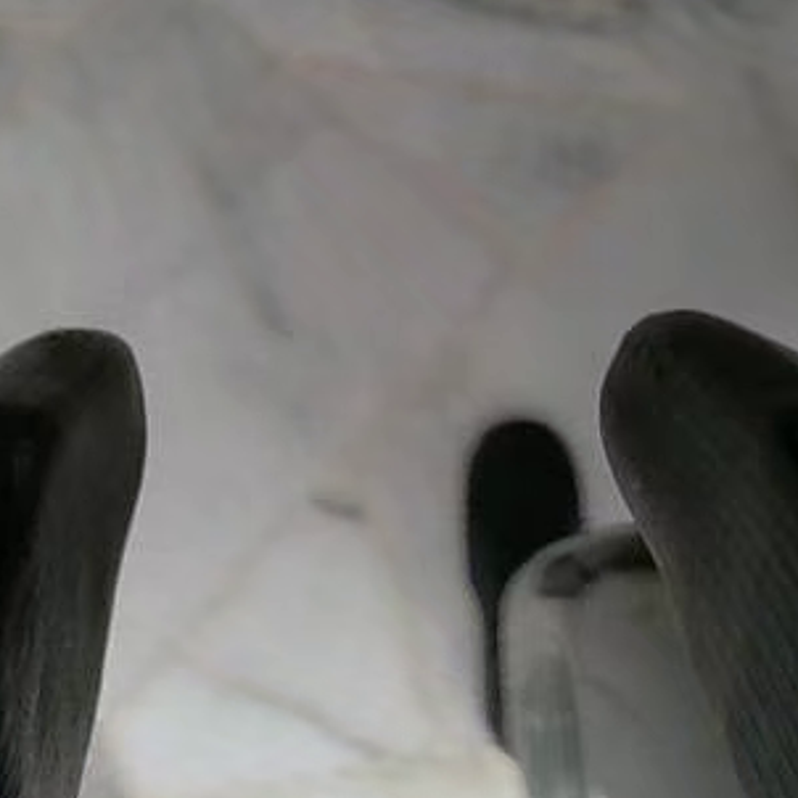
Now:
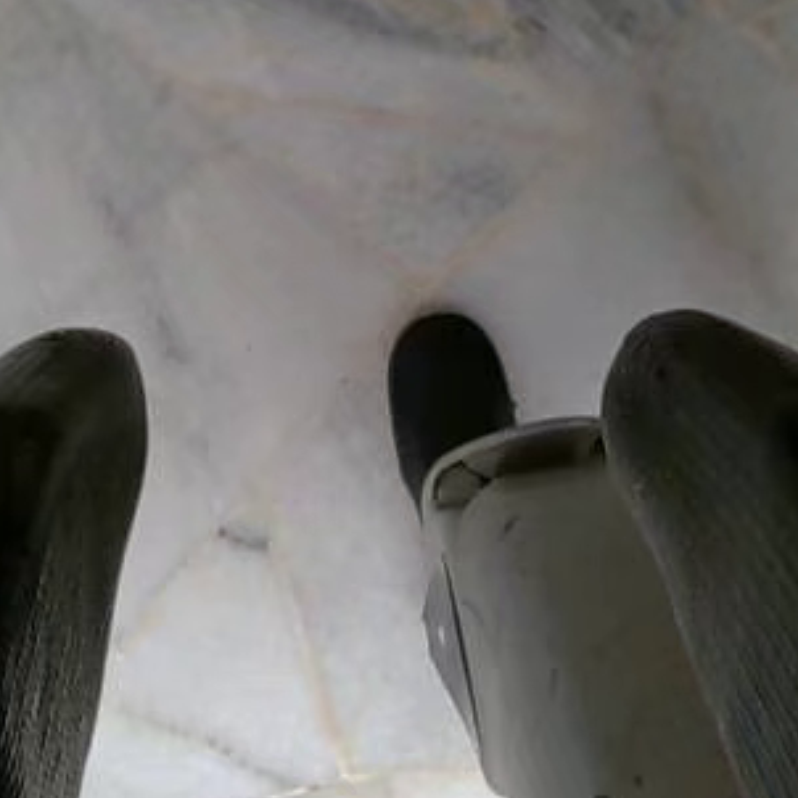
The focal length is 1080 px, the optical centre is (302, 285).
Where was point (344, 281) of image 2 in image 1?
[444, 252]
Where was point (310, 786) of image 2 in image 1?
[400, 757]
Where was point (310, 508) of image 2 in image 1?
[406, 478]
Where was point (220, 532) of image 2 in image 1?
[314, 501]
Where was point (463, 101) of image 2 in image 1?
[564, 77]
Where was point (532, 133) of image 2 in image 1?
[633, 109]
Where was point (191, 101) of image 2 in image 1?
[294, 74]
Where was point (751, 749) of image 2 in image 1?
on the gripper
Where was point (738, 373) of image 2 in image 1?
on the gripper
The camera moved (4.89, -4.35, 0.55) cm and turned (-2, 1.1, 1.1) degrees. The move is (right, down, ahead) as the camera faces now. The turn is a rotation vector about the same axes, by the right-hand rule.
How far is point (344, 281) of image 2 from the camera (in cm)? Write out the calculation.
In image 1: (444, 252)
Lens distortion: small
Corrected for the turn = (444, 252) rotated by (2, -1.1, -1.1) degrees = (422, 212)
Parallax in x = 422 - 344 = 78 px
Pixels from centre = 422 - 302 = 120 px
Depth = (focal length * move right - pixels from centre * move ahead) / parallax = (1080 * 4.89 - 120 * 0.55) / 78 = (5281.2 - 66) / 78 = 5215.2 / 78 = 66.9 cm
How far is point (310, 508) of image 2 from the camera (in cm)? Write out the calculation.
In image 1: (406, 478)
Lens distortion: small
Corrected for the turn = (406, 478) rotated by (2, -1.1, -1.1) degrees = (388, 437)
Parallax in x = 388 - 310 = 78 px
Pixels from centre = 388 - 302 = 86 px
Depth = (focal length * move right - pixels from centre * move ahead) / parallax = (1080 * 4.89 - 86 * 0.55) / 78 = (5281.2 - 47.3) / 78 = 5233.9 / 78 = 67.1 cm
